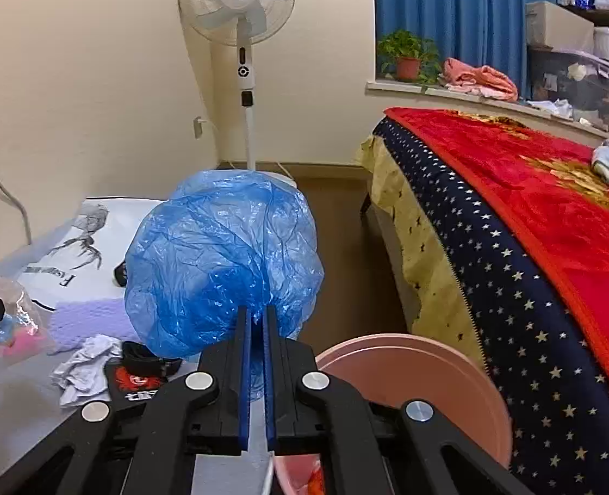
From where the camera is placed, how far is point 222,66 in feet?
4.607

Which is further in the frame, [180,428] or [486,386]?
[486,386]

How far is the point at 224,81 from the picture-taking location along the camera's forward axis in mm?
1445

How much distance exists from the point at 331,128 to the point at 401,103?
381 millimetres

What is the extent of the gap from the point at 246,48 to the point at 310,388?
4.607 feet

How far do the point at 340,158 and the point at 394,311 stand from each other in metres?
0.956

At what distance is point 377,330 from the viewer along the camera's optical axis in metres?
0.909

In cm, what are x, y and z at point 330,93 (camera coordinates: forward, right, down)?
(148.1, 14.4, -72.9)

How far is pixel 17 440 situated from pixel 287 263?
1.148 feet

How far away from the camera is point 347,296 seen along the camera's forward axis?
40.13 inches

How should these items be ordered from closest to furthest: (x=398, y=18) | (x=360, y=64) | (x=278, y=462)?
1. (x=278, y=462)
2. (x=360, y=64)
3. (x=398, y=18)

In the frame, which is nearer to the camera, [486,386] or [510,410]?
[510,410]

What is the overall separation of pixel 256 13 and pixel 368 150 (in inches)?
26.97

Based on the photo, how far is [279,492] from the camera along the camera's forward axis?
0.775ft

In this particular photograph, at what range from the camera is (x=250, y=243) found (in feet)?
0.421

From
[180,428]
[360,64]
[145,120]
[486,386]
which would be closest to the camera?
[180,428]

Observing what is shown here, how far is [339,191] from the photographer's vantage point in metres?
1.634

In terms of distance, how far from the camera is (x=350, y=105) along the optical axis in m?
1.515

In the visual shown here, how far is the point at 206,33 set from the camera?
1.087 meters

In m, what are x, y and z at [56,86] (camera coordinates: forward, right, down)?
(0.467, -0.477, -0.322)

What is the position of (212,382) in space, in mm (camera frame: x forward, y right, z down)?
(77, -22, 34)

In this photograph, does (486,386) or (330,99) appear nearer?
(486,386)

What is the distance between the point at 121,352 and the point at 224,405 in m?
0.289
